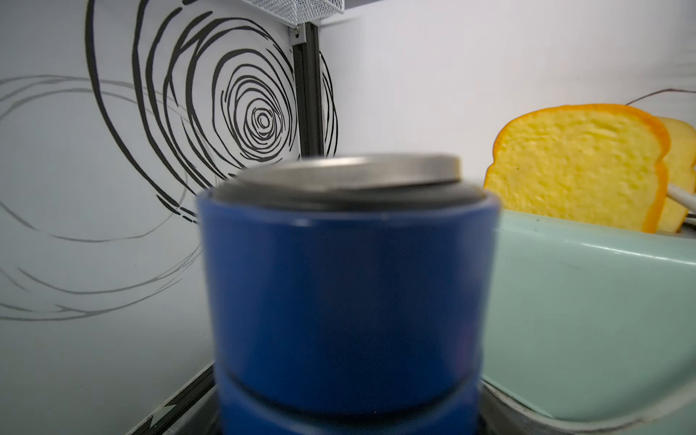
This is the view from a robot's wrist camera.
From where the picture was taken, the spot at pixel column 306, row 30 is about 352mm away.
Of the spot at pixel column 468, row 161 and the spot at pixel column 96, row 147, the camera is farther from the spot at pixel column 468, row 161.
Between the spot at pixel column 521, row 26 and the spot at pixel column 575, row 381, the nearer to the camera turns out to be the spot at pixel column 575, row 381.
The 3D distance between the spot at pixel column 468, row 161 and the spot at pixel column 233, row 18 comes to 334mm.
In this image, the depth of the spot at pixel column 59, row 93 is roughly 182mm.
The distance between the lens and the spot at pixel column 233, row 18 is 286mm.
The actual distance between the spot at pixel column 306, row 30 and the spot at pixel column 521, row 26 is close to 270mm.
